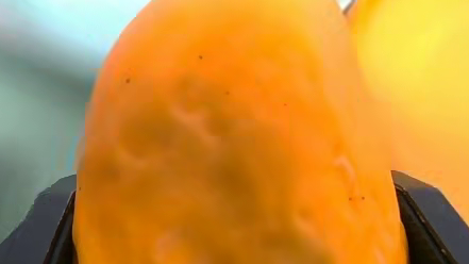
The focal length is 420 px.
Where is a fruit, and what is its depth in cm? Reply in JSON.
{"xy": [239, 185], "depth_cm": 5.8}
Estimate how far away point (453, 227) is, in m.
0.07
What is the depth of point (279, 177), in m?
0.06
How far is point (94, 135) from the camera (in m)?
0.07
